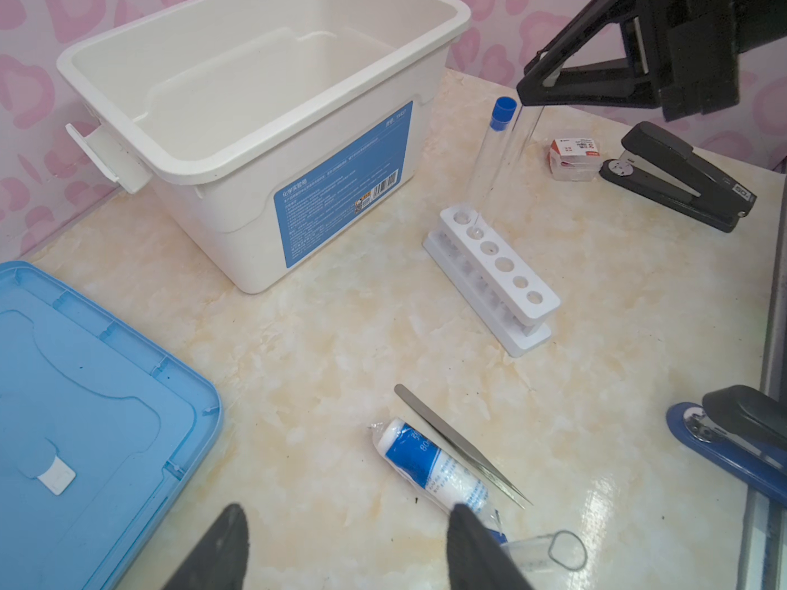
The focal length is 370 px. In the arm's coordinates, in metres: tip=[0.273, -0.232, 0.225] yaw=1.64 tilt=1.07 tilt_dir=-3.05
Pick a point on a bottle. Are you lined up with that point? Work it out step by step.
Bottle: pixel (430, 464)
Where the gripper would land if lowered vertically: (349, 566)
Gap right in the image: about 0.062 m
Gap up in the image: about 0.058 m
Image right, in the arm's axes = (cos(yaw), sin(yaw)) = (cos(1.64), sin(1.64)) = (-0.069, 0.998)
Image up, in the arm's axes = (-sin(yaw), cos(yaw)) = (-0.998, -0.069)
Move = gap right * image right + gap up * image up = 0.062 * (-0.069, 0.998) + 0.058 * (-0.998, -0.069) = (-0.062, 0.058) m
Goal = tip + move = (0.273, -0.232) + (-0.062, 0.058) = (0.211, -0.174) m
Length of the move = sqrt((-0.062)^2 + 0.058^2) = 0.085 m
Lined up (within 0.02 m)? 0.085 >= 0.02, so no
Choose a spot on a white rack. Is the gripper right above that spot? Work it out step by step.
White rack: pixel (513, 274)
Where the gripper would land if lowered vertically: (349, 566)
Gap right in the image: about 0.157 m
Gap up in the image: about 0.209 m
Image right, in the arm's axes = (cos(yaw), sin(yaw)) = (cos(1.64), sin(1.64)) = (-0.069, 0.998)
Image up, in the arm's axes = (-sin(yaw), cos(yaw)) = (-0.998, -0.069)
Move = gap right * image right + gap up * image up = 0.157 * (-0.069, 0.998) + 0.209 * (-0.998, -0.069) = (-0.219, 0.142) m
Goal = tip + move = (0.273, -0.232) + (-0.219, 0.142) = (0.054, -0.090) m
Length of the move = sqrt((-0.219)^2 + 0.142^2) = 0.261 m
Lined up (within 0.02 m)? 0.261 >= 0.02, so no
